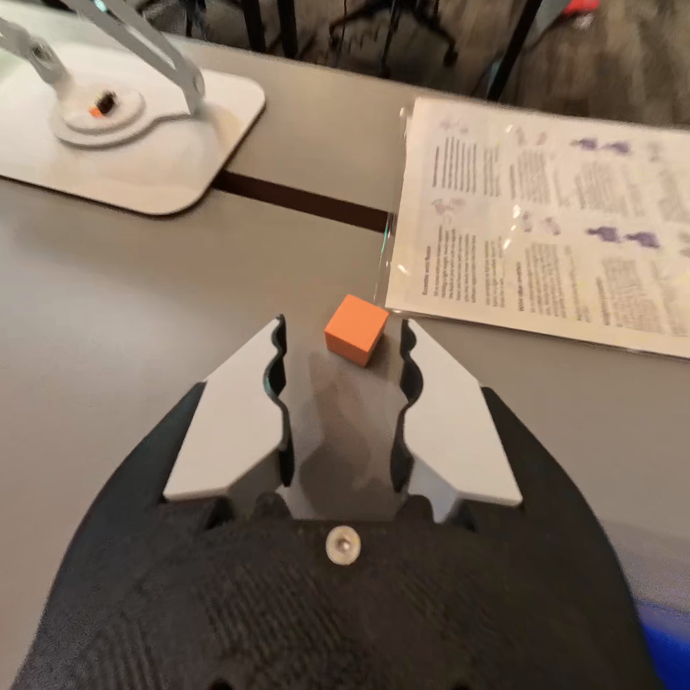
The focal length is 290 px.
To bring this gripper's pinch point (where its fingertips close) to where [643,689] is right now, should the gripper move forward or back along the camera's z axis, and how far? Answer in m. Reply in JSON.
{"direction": "back", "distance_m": 0.114}

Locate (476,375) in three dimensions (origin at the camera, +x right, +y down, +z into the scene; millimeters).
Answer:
(75, 17, 165)

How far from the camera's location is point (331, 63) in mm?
1496

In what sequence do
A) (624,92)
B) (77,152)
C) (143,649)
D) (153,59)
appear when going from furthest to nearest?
(624,92), (77,152), (153,59), (143,649)

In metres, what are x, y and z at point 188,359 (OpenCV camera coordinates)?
(-0.090, 0.009, 0.166)

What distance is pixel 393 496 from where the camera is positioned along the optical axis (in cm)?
14.2

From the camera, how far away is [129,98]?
0.771 ft

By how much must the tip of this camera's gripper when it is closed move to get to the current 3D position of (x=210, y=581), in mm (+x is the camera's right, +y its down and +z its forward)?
(-21, 52, -107)

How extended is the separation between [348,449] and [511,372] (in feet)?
0.337

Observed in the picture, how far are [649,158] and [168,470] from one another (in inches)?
14.92

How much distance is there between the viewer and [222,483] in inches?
2.48

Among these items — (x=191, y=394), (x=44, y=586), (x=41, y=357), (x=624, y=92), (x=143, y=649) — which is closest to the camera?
(x=143, y=649)

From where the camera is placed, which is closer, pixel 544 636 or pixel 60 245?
pixel 544 636

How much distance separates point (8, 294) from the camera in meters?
0.180

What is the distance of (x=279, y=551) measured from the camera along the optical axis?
1.93 inches

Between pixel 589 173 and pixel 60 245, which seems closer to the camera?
pixel 60 245

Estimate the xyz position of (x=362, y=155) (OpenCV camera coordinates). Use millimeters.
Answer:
(14, -153, 234)

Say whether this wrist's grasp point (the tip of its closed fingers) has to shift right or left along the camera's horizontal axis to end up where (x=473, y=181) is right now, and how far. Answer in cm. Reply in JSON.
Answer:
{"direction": "right", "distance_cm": 9.9}

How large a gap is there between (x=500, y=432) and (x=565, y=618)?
38 millimetres

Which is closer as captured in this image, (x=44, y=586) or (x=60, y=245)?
(x=44, y=586)

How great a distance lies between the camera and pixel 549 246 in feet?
0.655

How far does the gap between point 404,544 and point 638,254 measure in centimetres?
25.9

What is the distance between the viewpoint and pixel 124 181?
21.2cm

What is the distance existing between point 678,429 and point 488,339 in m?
0.106

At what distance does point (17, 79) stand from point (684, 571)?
22.43 inches

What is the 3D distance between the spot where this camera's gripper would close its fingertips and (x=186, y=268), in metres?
0.116

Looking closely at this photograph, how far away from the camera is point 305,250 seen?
19.7cm
